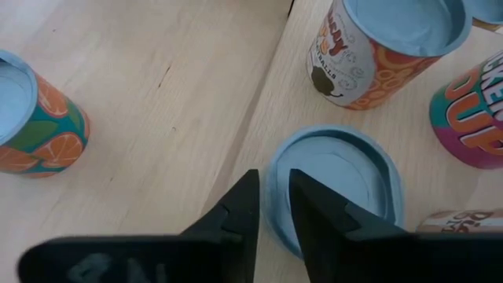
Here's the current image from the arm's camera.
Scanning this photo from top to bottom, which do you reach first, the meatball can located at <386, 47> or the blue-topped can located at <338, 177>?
the meatball can

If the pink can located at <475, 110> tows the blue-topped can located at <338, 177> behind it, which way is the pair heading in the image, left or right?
right

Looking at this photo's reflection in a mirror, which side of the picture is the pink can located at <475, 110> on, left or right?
left

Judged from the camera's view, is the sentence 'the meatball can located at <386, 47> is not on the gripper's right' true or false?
false

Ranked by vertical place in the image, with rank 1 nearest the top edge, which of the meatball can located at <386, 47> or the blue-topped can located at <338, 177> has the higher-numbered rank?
the blue-topped can

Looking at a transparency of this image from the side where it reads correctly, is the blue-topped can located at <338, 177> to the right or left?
right

